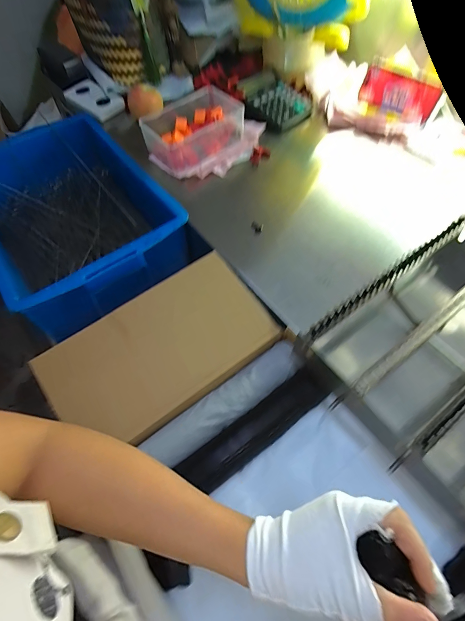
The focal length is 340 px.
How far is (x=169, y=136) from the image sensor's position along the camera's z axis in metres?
0.668

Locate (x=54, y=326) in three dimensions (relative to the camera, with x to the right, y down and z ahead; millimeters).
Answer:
(-292, 27, 561)

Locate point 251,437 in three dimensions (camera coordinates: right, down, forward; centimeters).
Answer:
(2.4, 15.9, 42.9)

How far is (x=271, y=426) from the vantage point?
43.8cm

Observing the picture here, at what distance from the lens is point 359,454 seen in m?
0.423

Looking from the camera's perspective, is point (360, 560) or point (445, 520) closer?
point (360, 560)

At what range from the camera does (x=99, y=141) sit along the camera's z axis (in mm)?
725

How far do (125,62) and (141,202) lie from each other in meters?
0.370

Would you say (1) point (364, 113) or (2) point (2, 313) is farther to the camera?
(2) point (2, 313)

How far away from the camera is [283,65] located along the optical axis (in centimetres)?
80.0

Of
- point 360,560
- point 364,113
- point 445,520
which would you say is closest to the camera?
point 360,560

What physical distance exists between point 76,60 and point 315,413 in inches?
37.21

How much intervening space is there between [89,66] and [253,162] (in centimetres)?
51.7

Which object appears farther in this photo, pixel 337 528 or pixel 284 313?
pixel 284 313

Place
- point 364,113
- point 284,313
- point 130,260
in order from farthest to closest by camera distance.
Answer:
point 364,113
point 284,313
point 130,260

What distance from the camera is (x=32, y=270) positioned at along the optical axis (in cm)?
67.8

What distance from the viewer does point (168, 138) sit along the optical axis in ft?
2.193

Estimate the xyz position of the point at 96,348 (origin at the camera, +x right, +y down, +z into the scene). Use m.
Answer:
(-0.189, 0.053, 0.477)

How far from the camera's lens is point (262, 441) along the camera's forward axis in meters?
0.432

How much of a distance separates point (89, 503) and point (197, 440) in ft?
0.549

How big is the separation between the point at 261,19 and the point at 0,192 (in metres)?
0.674

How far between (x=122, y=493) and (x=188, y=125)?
67.2 cm

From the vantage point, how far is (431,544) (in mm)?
379
